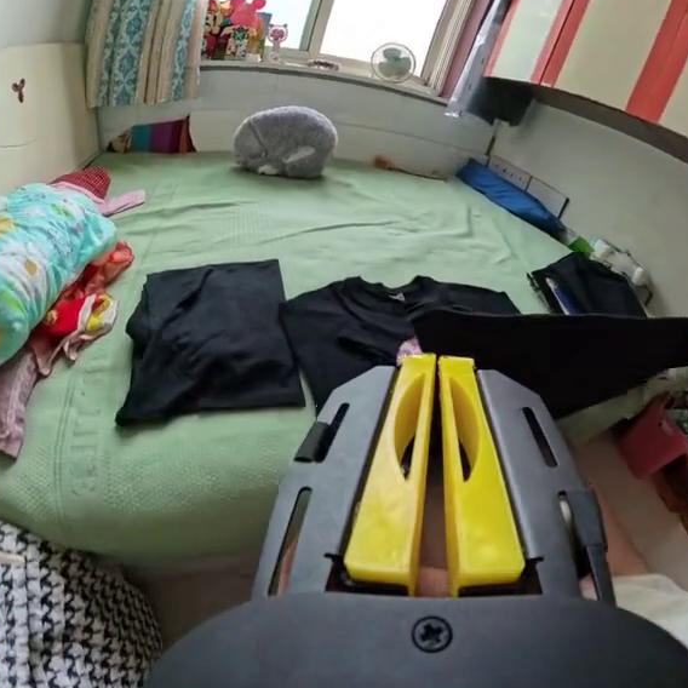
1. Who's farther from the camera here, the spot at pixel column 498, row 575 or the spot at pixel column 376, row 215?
the spot at pixel column 376, row 215
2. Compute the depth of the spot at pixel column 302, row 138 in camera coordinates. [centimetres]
126 cm
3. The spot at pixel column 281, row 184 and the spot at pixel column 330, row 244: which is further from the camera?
the spot at pixel column 281, row 184
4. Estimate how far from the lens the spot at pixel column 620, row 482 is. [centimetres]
96 cm
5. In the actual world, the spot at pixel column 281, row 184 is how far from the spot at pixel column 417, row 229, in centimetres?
57 cm
